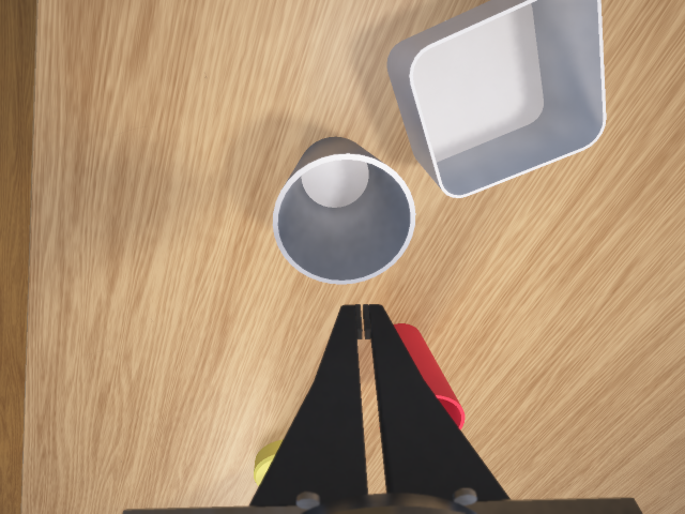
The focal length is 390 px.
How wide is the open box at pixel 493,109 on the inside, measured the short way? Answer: Roughly 8.9cm
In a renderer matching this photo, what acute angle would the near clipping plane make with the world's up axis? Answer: Roughly 59 deg
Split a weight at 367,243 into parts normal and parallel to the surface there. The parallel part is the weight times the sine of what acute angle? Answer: Roughly 82 deg
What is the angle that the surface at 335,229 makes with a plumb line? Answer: Roughly 8 deg
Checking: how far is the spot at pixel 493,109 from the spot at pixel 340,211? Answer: Roughly 13.7cm
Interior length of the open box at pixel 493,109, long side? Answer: Roughly 10.0cm
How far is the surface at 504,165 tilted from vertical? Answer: Roughly 0 deg
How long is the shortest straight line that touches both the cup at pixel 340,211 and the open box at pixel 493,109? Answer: Roughly 2.3cm
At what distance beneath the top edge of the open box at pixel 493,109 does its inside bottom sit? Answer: Roughly 6.8cm
